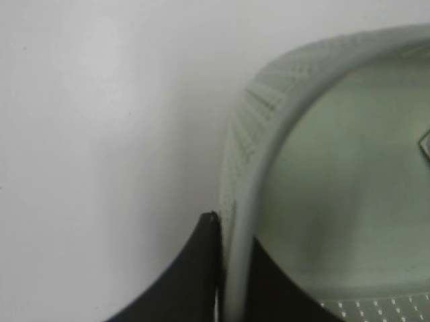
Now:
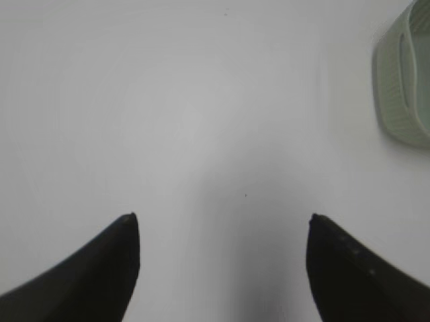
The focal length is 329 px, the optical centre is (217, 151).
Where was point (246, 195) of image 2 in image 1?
out of view
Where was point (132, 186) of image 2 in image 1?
out of view
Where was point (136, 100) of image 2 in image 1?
out of view
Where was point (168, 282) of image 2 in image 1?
out of view
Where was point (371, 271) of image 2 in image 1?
on the gripper
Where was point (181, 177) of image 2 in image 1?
out of view
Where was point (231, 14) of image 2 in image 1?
out of view
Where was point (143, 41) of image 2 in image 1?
out of view
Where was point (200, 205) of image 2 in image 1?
out of view
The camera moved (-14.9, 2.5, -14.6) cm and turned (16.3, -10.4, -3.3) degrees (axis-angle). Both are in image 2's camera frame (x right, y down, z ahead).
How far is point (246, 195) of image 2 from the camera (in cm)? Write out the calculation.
Same point in image 1: out of view, so can't triangulate
Estimated depth ~ 37.6 cm
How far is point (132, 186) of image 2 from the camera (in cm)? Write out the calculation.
Same point in image 1: out of view, so can't triangulate
Estimated depth ~ 38.4 cm
